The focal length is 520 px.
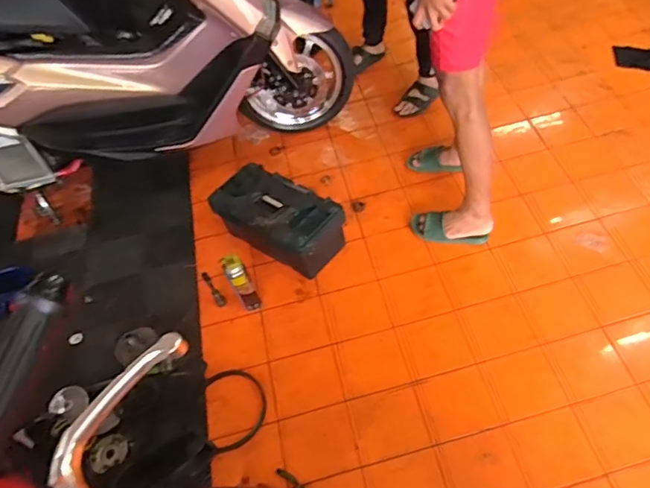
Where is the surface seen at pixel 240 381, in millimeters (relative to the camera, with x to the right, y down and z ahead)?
(-257, 426, 1609)

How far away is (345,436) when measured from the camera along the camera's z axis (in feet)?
4.618

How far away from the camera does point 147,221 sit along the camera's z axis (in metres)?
2.440

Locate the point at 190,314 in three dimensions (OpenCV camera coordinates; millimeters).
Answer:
(-439, 242, 1788)

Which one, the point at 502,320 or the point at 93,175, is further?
the point at 93,175

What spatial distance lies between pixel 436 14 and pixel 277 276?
938 millimetres

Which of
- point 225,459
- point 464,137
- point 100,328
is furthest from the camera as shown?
point 100,328

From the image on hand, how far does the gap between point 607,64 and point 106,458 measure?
101.43 inches

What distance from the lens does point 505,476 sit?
1.259 m

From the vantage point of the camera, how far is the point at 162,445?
1.520 m

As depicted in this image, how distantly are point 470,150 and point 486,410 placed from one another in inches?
31.03

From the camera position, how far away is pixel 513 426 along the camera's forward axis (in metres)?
1.325

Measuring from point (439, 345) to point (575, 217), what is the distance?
2.750ft

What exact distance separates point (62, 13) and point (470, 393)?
1.729 m

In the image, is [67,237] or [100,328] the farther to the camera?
[67,237]

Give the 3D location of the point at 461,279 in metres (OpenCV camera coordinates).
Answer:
(0.464, 0.119, 1.708)

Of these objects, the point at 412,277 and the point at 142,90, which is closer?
the point at 412,277

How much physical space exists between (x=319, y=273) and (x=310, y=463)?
0.654 meters

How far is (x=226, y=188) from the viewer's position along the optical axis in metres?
1.969

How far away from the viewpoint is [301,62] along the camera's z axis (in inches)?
83.22

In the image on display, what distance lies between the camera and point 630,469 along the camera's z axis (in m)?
1.185

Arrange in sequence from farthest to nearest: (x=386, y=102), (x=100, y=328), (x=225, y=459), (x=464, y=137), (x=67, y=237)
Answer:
(x=386, y=102), (x=67, y=237), (x=100, y=328), (x=464, y=137), (x=225, y=459)

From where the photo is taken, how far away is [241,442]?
1434 mm
